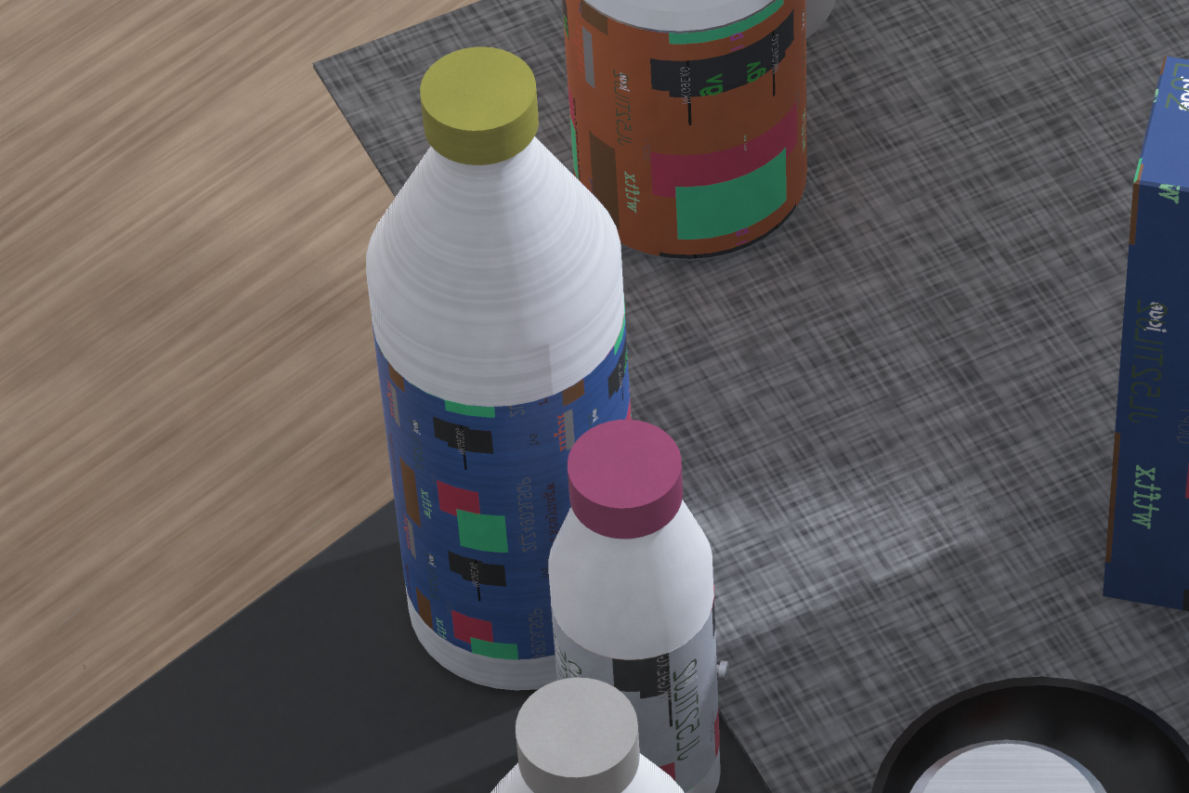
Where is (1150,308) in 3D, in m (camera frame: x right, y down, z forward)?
(0.150, -0.024, 1.188)

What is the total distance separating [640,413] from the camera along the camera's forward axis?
134.3 centimetres

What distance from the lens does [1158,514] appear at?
1.254 m

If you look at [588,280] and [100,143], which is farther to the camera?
[100,143]

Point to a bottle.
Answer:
(640, 595)

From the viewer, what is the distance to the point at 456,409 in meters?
1.183

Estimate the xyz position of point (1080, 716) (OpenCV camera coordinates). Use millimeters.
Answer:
(138, 91, 1245)

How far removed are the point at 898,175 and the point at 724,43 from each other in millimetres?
118

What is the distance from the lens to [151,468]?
215.6cm

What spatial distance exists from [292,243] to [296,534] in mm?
189

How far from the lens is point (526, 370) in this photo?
116.9 cm

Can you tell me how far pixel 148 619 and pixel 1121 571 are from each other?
898mm

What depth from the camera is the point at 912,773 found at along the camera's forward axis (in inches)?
48.62

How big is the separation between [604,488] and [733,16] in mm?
208

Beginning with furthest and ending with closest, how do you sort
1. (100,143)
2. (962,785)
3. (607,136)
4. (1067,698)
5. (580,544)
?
(100,143), (607,136), (1067,698), (580,544), (962,785)

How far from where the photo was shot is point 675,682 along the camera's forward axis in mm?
1195

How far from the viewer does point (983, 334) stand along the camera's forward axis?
4.452 ft

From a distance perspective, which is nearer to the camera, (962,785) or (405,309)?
(962,785)
